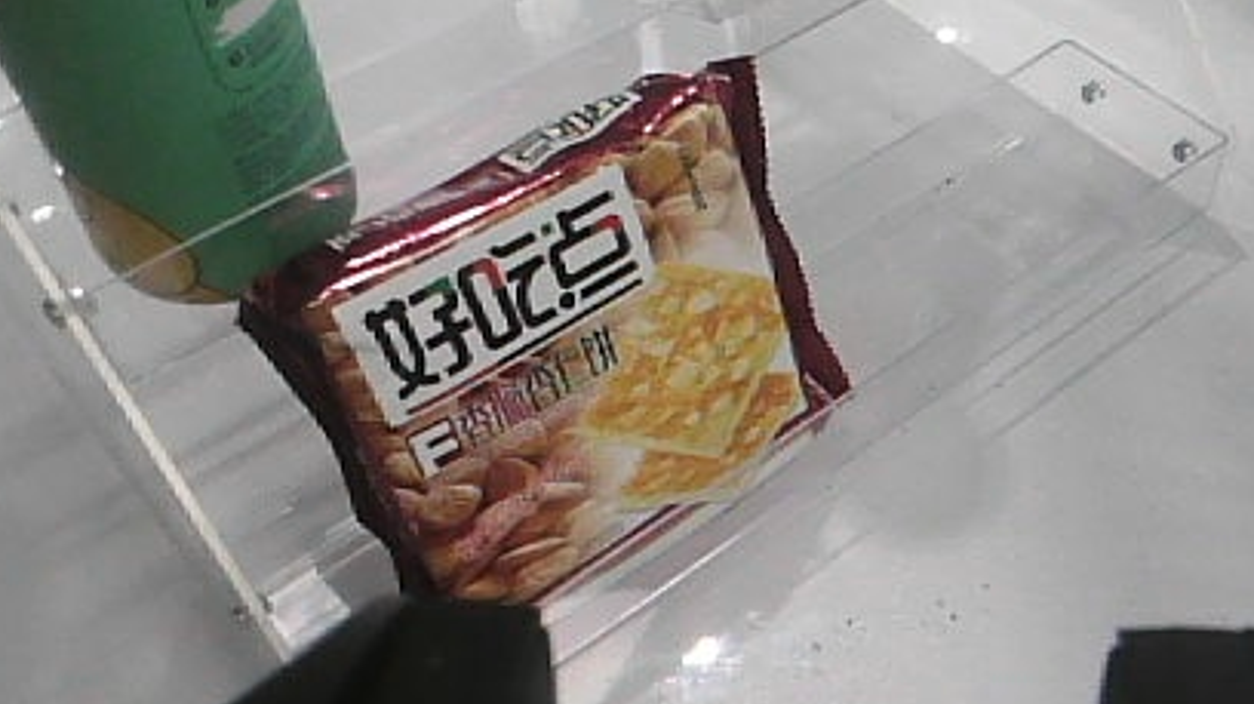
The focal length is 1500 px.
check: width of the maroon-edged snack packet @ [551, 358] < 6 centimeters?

no

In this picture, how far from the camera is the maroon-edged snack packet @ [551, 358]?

That's 38.1 centimeters.

